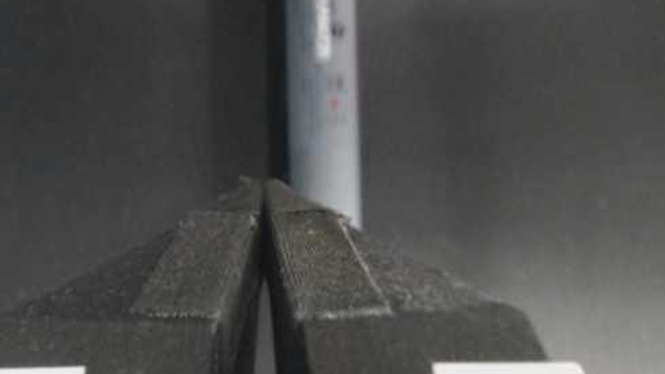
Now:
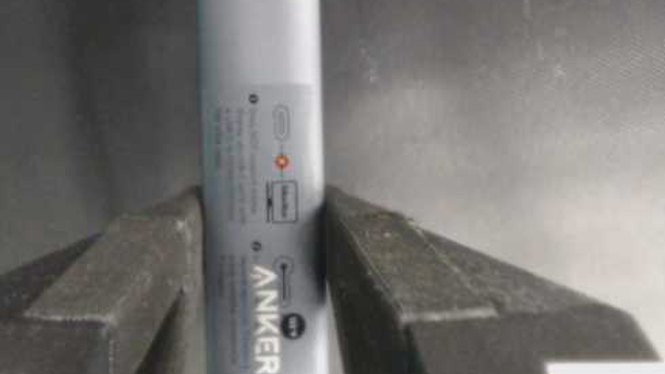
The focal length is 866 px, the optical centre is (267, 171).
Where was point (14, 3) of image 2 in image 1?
out of view
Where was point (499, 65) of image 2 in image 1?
out of view
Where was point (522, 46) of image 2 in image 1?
out of view
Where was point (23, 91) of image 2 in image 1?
out of view
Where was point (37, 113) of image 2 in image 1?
out of view
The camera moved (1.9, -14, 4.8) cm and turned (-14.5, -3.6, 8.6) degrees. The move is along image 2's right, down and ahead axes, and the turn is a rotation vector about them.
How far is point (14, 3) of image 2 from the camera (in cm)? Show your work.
Match in image 1: out of view, so can't triangulate
Depth by eye ≈ 20.6 cm
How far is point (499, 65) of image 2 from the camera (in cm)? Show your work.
Match in image 1: out of view, so can't triangulate
Depth by eye ≈ 20.6 cm
